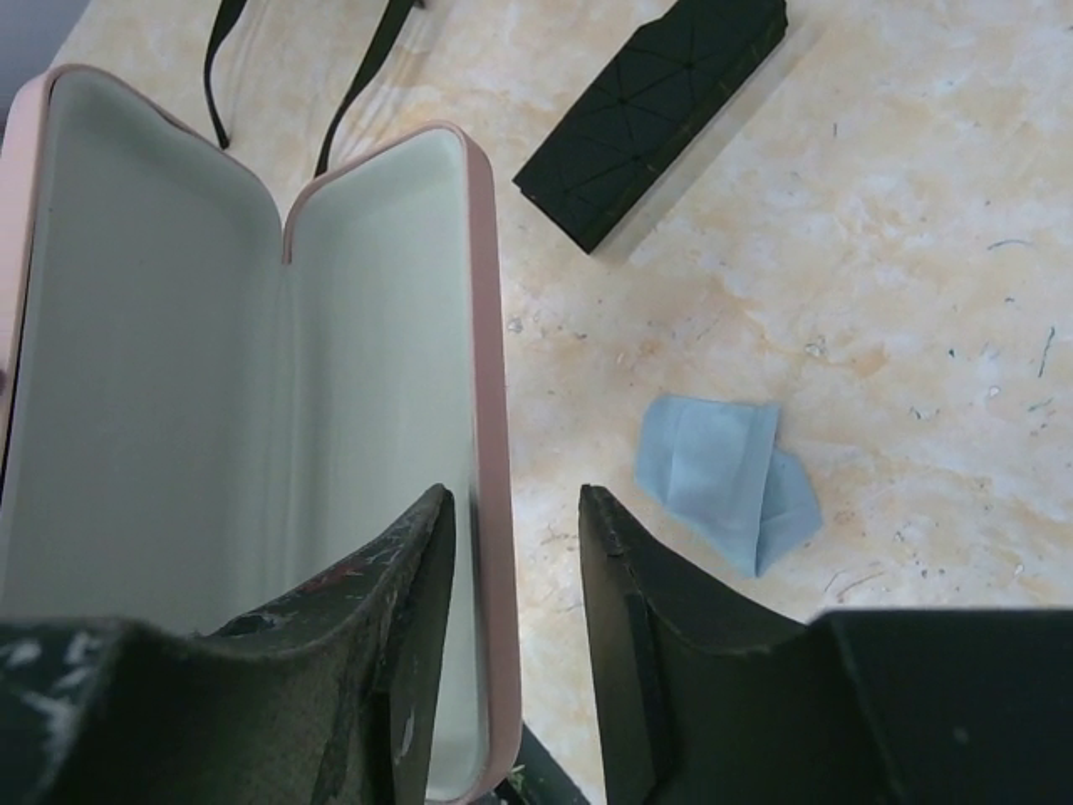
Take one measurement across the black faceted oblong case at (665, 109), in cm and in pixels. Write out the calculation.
Physical size ≈ 6.2 cm
Edges: (611, 61), (696, 137)
Apparent size = sqrt((696 - 611)^2 + (137 - 61)^2) = 114 px
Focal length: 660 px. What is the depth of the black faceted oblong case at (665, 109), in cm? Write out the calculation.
Depth = focal length * physical size / apparent size = 660 * 6.2 / 114 = 35.9 cm
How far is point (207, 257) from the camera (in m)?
0.179
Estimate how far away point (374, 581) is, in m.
0.089
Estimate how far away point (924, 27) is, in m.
0.337
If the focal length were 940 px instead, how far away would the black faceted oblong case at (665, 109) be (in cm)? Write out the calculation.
Depth = focal length * physical size / apparent size = 940 * 6.2 / 114 = 51.1 cm
